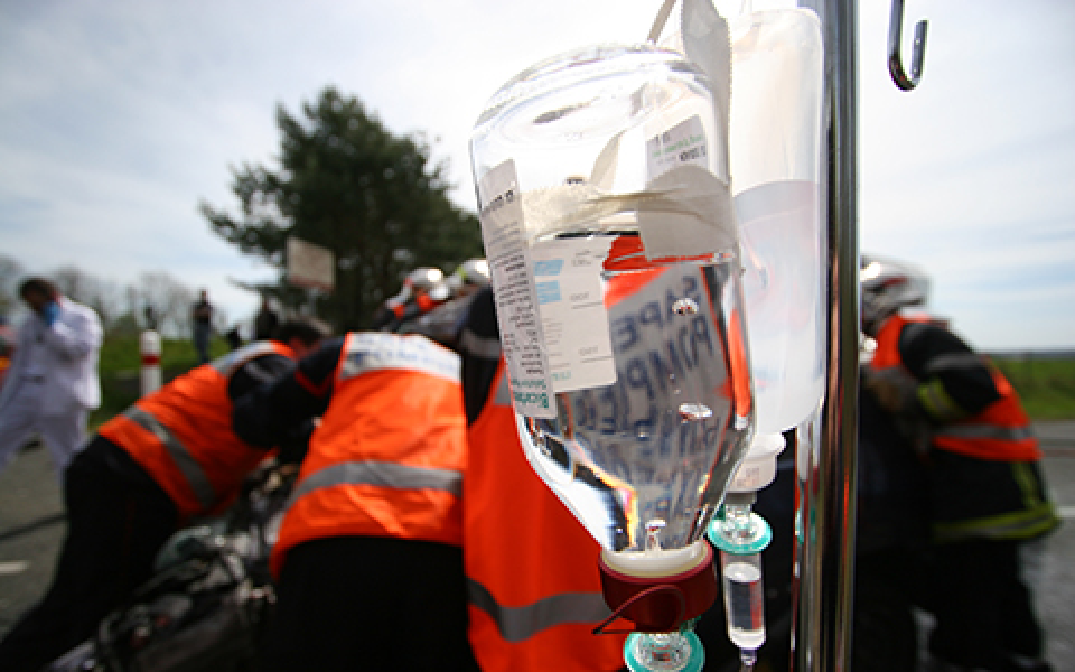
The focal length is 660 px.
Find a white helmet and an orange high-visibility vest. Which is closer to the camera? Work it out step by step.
White helmet: pixel (890, 290), depth ≈ 239.7 cm
Orange high-visibility vest: pixel (384, 449), depth ≈ 141.5 cm
Comparison: 141.5 < 239.7
Closer to the camera: orange high-visibility vest
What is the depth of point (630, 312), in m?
0.67
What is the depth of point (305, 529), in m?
1.32
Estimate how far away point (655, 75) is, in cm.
61.1
